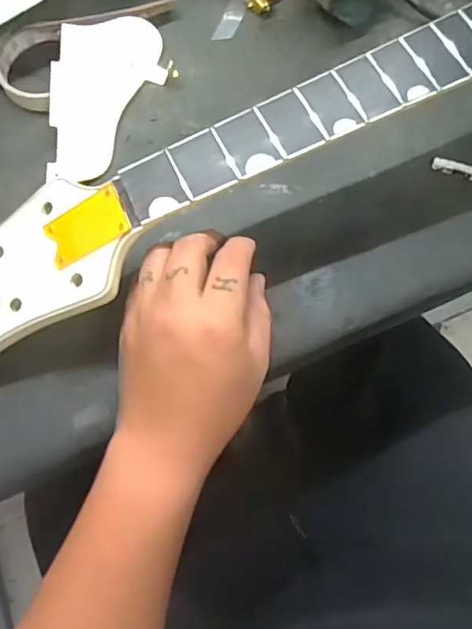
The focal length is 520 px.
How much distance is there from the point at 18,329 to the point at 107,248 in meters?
0.08

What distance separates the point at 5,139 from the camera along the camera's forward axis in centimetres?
43.0

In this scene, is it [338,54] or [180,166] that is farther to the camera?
[338,54]

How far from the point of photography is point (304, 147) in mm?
325

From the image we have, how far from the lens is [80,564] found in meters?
0.30

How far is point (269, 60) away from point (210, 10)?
0.08m

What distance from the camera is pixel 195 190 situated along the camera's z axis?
32.1cm

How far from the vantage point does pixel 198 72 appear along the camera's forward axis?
0.45 metres

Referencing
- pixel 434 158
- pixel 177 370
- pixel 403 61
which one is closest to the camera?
pixel 177 370

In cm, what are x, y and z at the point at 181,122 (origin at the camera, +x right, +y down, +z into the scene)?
(-4.8, -16.8, 44.4)

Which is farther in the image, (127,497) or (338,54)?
(338,54)

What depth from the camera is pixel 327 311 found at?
0.39 metres

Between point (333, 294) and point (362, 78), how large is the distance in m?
0.15

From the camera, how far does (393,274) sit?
398 mm

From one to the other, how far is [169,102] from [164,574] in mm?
362

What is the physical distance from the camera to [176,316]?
12.04 inches

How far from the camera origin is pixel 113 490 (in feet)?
1.04

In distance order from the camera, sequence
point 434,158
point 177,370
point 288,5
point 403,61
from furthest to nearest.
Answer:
point 288,5
point 434,158
point 403,61
point 177,370

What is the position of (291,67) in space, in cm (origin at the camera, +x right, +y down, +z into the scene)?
(5.0, -22.3, 45.7)

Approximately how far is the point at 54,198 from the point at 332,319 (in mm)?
214

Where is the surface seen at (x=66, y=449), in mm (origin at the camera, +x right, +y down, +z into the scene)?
(-113, 89, 352)

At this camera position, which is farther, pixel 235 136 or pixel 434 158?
pixel 434 158

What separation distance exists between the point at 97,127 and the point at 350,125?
21.4cm
